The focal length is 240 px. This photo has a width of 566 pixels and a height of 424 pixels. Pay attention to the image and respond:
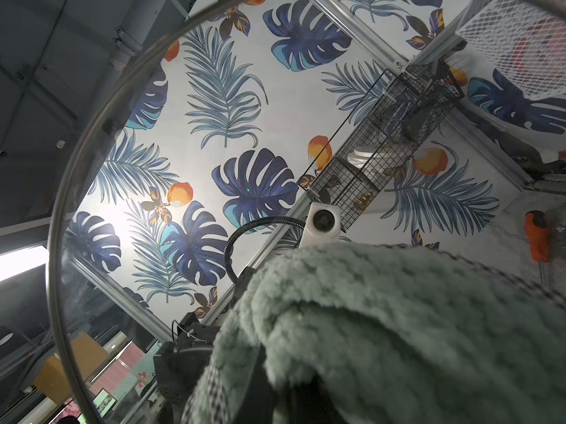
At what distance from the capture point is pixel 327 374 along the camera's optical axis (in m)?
0.069

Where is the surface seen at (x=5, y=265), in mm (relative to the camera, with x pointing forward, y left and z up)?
(623, 726, -132)

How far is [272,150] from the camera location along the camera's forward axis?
0.687 metres

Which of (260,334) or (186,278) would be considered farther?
(186,278)

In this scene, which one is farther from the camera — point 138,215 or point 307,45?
point 138,215

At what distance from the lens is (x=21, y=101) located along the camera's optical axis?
2.187 metres

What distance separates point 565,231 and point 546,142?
0.212 metres

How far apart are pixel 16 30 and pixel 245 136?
8.651 feet

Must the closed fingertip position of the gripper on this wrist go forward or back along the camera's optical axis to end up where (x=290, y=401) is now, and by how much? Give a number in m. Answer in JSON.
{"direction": "back", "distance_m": 0.033}

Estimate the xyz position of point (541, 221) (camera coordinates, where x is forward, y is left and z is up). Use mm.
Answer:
(465, -506, -18)

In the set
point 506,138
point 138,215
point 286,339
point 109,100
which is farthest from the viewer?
point 138,215

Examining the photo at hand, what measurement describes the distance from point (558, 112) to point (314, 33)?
537mm

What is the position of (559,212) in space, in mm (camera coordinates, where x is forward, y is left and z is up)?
(469, -548, 0)

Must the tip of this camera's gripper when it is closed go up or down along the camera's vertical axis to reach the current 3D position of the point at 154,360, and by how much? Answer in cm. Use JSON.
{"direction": "down", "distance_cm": 17.0}

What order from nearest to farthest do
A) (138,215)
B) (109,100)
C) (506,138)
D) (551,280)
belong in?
(109,100), (551,280), (506,138), (138,215)

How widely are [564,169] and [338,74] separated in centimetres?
57.4

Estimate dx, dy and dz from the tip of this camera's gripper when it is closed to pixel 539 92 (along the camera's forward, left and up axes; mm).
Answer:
(131, -248, 157)

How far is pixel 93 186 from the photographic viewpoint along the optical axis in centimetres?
75.6

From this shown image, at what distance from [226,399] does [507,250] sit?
2.138ft

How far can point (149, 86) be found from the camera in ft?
2.260

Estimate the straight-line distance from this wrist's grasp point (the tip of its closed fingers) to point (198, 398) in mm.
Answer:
45

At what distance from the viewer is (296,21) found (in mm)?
621

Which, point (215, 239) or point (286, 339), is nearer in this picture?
point (286, 339)

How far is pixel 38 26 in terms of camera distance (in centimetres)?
196.8

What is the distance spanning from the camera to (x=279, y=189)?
0.707 m

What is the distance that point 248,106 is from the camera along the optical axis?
0.672 metres

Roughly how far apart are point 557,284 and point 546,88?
0.350 meters
